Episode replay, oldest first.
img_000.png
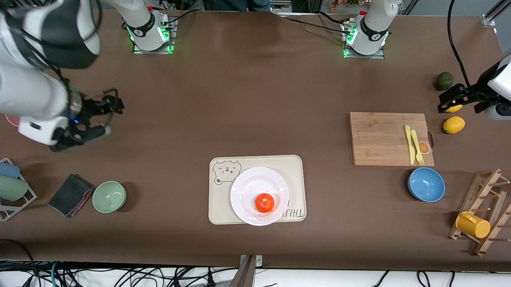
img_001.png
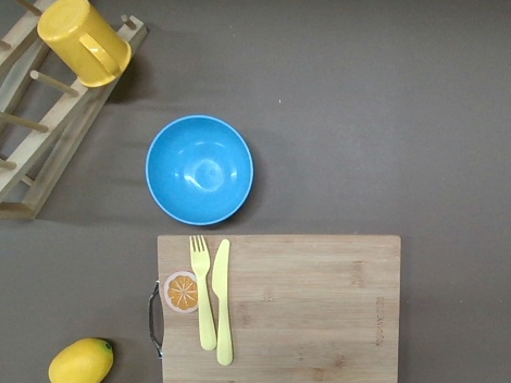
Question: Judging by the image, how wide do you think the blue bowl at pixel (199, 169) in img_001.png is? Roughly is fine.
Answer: I'd say 136 millimetres.

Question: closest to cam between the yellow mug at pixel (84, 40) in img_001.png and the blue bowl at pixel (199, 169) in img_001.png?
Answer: The nearer one is the yellow mug.

